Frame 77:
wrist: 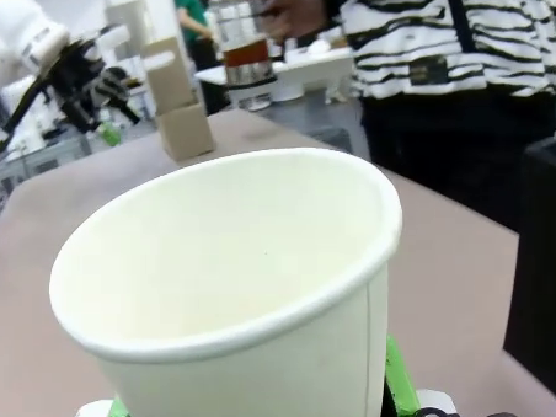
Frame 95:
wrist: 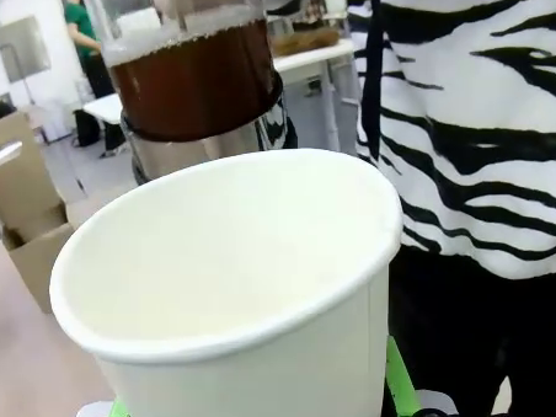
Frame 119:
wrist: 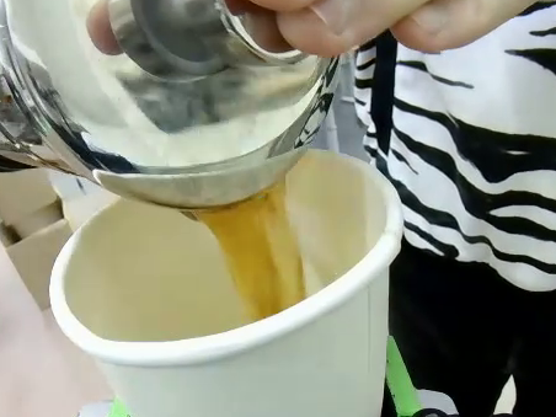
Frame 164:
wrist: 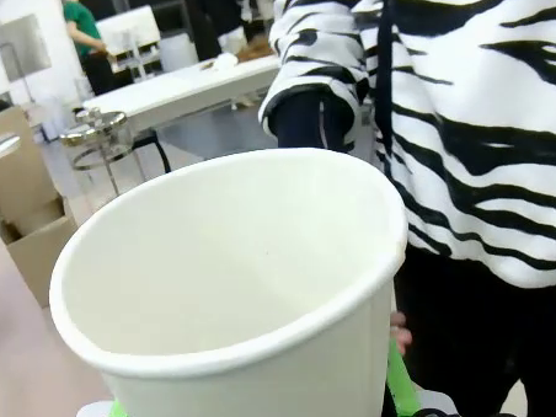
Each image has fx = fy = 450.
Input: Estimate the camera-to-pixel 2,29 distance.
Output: 4.867 m
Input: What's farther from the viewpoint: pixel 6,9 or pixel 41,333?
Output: pixel 6,9
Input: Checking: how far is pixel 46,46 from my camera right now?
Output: 5.312 m
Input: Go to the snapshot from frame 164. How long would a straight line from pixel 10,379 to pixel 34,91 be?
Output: 6.136 m
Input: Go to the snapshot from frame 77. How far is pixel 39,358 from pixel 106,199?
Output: 0.398 m
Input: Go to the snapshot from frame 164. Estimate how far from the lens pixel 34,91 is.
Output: 5.391 m
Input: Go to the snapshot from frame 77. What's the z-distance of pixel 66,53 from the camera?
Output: 0.607 m
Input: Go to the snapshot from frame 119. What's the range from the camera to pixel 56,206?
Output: 0.562 m
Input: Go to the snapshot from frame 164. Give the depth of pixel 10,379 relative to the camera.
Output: 0.374 m
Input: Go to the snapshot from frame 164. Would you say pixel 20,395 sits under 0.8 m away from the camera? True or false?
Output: true
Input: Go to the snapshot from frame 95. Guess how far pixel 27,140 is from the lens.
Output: 0.486 m
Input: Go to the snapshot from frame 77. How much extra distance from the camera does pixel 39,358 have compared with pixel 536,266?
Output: 0.131 m
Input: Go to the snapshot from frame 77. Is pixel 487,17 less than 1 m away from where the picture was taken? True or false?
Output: true
